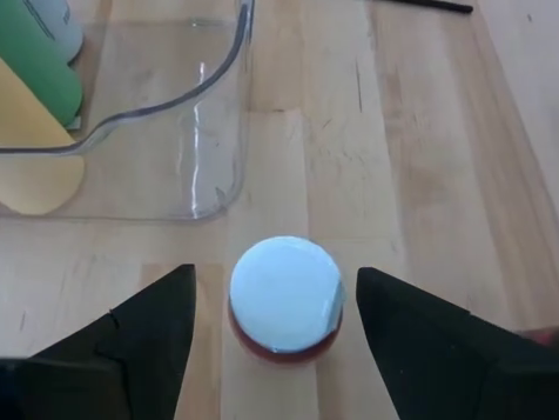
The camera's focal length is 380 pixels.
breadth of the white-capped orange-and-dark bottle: 2.7cm
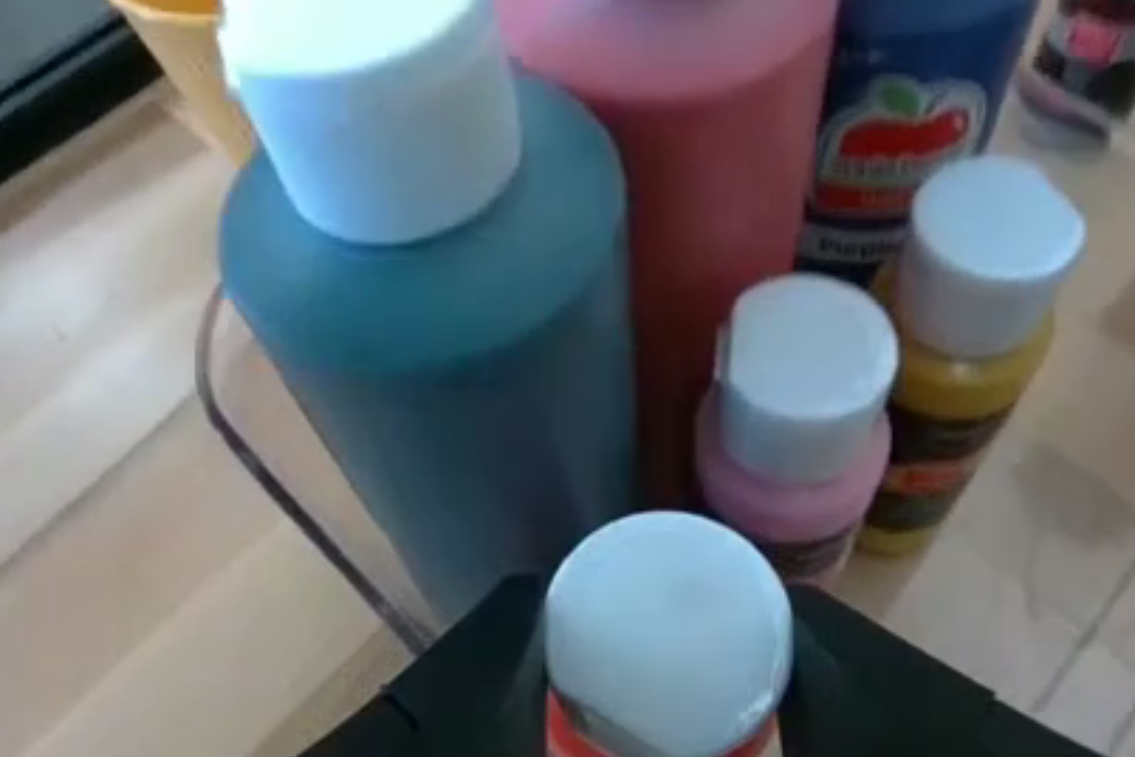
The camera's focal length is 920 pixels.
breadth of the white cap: 2.5cm
